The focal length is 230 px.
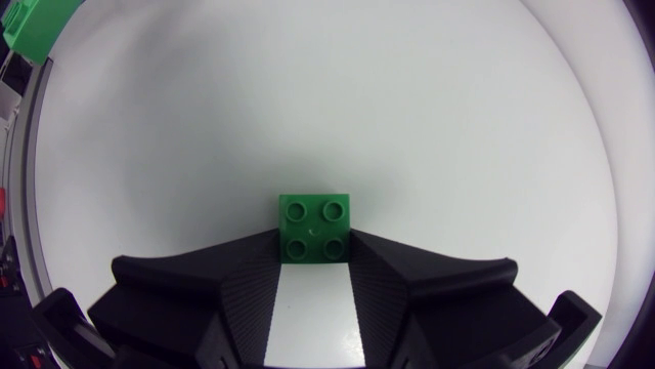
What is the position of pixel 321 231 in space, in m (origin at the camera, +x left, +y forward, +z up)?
(-0.001, 0.105, -0.027)

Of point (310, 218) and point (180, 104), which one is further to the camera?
point (180, 104)

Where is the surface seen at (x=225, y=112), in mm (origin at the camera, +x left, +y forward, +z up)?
(57, 131, 37)

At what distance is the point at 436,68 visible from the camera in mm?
154

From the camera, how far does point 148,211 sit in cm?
11.3

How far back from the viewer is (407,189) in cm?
13.0

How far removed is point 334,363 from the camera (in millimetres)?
103

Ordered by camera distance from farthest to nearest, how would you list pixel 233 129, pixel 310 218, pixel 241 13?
pixel 241 13
pixel 233 129
pixel 310 218

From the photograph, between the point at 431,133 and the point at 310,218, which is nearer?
the point at 310,218

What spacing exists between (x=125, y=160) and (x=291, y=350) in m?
0.160

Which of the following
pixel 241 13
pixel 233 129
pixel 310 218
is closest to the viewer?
pixel 310 218

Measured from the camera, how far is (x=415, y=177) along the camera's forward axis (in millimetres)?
132

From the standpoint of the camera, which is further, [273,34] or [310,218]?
[273,34]

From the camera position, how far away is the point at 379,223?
12.4cm

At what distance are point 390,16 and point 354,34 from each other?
0.047 metres

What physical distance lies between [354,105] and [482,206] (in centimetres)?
11.2

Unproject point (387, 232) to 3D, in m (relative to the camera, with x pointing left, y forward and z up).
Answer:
(-0.038, 0.123, -0.033)

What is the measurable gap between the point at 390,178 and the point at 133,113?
0.182 metres

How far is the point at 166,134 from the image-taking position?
12.5 cm

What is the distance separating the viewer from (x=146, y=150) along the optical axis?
0.121 m

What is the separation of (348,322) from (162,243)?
0.382 ft

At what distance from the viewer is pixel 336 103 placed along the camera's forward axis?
0.453ft

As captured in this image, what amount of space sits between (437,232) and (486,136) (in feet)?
0.287
